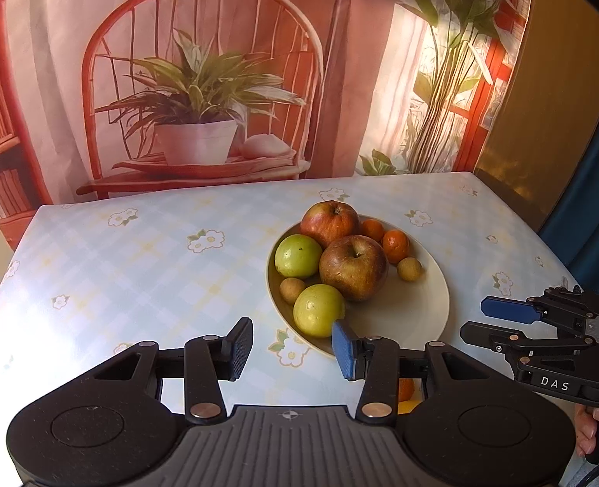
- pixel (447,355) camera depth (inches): 3.3
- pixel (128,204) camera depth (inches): 14.6
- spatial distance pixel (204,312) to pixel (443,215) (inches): 15.3
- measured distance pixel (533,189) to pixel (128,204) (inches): 39.4
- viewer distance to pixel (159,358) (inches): 3.3
